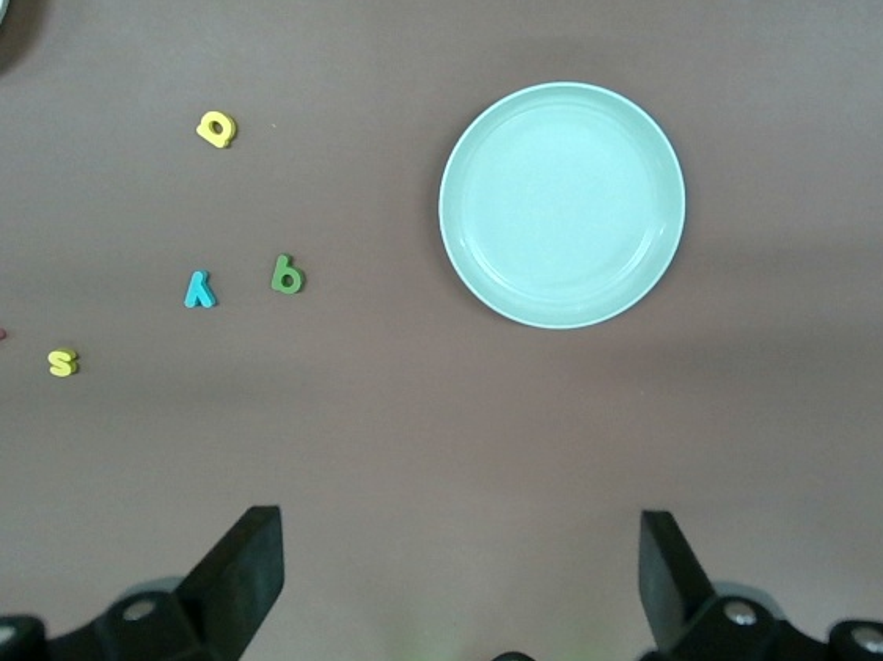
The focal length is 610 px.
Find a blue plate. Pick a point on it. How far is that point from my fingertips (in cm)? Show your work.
Where the fingertips would meet: pixel (466, 523), depth ≈ 16.4 cm
Blue plate: pixel (563, 182), depth ≈ 50.5 cm
Forward = object depth - fingertip depth = 50.5 - 16.4 = 34.1 cm
Right of the fingertips ≈ 5.8 cm
Down from the fingertips ≈ -15.9 cm
Straight-line distance = sqrt(forward^2 + right^2 + down^2) = sqrt(34.1^2 + 5.8^2 + (-15.9)^2) = 38.1 cm
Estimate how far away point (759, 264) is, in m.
0.530
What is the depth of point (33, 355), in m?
0.551
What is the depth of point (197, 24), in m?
0.474
